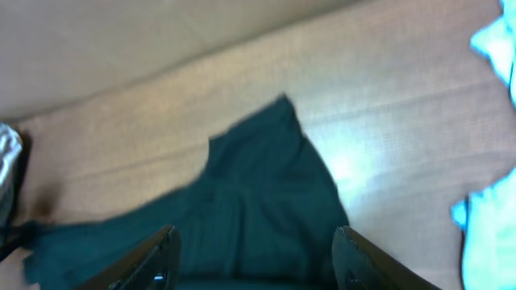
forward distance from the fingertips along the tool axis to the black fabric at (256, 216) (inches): 9
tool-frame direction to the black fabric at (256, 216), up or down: down
